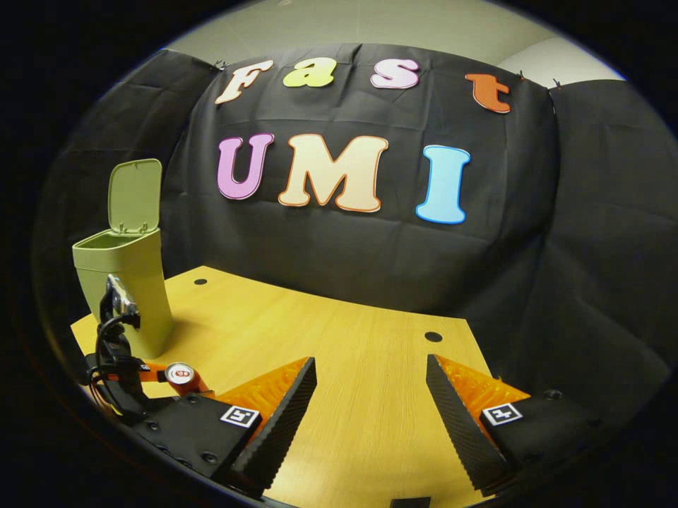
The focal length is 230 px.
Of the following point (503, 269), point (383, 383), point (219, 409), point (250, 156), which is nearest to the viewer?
point (219, 409)

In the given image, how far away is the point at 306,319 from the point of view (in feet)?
2.084

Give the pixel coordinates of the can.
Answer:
(180, 375)

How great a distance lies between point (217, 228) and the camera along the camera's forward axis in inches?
33.77

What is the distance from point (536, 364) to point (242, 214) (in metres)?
1.262

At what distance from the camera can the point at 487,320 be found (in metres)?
0.686

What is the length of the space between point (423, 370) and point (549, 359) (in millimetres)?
520

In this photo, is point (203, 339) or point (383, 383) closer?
point (383, 383)

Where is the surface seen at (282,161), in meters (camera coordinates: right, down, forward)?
(-0.207, -0.375, 0.750)

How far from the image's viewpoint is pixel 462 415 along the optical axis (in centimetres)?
6.5

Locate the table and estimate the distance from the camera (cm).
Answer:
(345, 339), 55.6 cm

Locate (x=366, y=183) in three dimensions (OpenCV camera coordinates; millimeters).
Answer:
(80, -254, 695)

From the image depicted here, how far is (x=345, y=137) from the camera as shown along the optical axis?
2.266 ft

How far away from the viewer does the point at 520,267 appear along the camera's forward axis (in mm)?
626

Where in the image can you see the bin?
[151, 303]

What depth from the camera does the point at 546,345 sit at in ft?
1.598

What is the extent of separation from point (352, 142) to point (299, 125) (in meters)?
0.224

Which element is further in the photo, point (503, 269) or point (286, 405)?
point (503, 269)

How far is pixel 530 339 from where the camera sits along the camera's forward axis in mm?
573

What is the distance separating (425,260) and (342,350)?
40.3 cm
